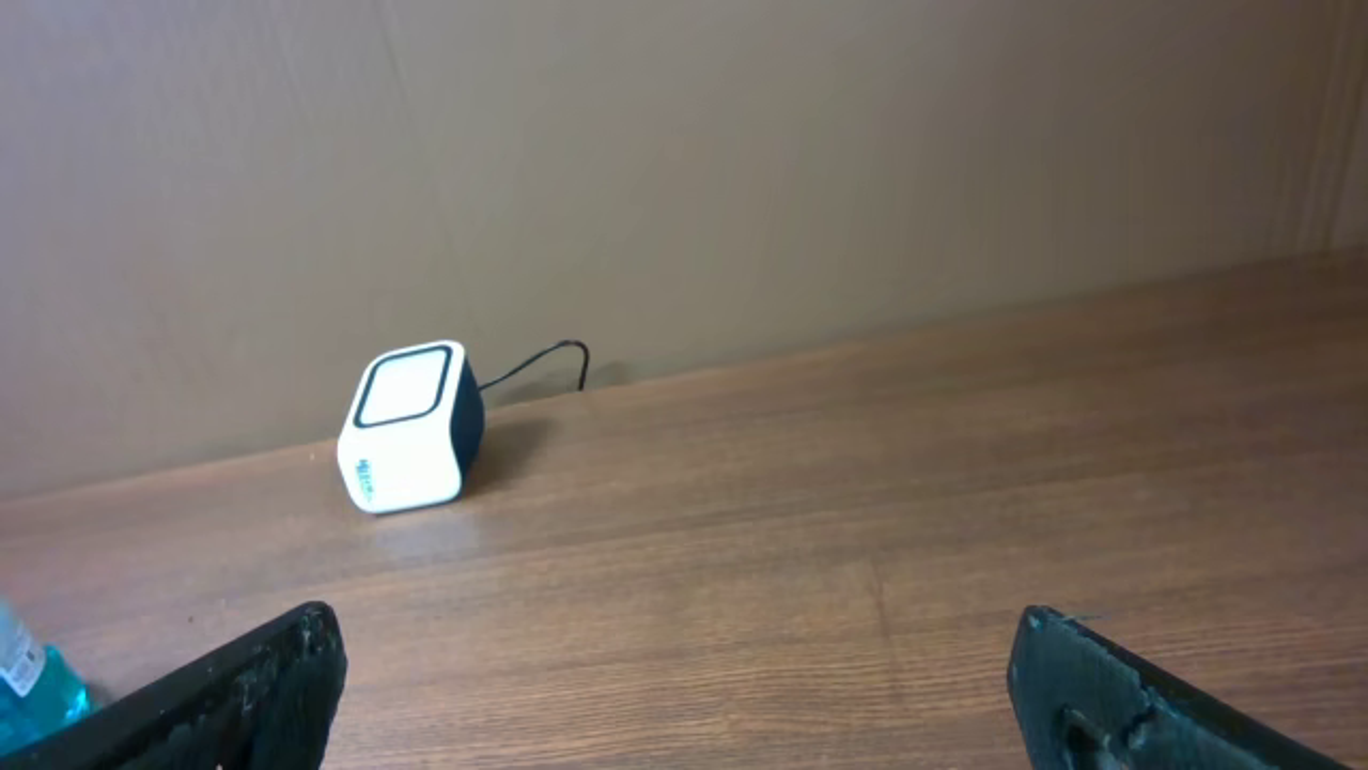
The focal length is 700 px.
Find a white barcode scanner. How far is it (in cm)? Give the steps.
Location: (415, 420)
Edges: (338, 440), (483, 414)
Size in pixels = sqrt((483 - 338)^2 + (440 - 414)^2) = 147 px
True size ≈ 11.2 cm
Distance = focal length * true size / size in pixels = 700 * 11.2 / 147 = 53.3 cm
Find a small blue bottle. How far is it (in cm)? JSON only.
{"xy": [45, 696], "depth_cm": 37.0}
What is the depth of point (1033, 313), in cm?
59.5
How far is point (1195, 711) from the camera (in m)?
0.07
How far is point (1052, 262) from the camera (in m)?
0.60
